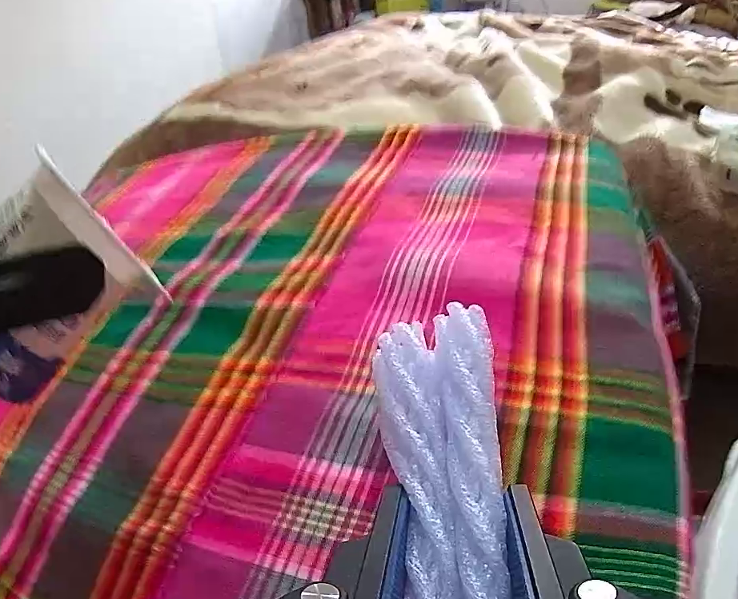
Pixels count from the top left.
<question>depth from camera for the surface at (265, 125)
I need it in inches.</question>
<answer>24.6 in</answer>
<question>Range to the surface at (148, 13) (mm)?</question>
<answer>1367 mm</answer>
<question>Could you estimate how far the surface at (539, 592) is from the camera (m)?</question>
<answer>0.070 m</answer>
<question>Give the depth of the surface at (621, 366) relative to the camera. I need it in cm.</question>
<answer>16.6 cm</answer>
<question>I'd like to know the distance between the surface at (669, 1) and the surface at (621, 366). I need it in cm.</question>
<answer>244.1 cm</answer>
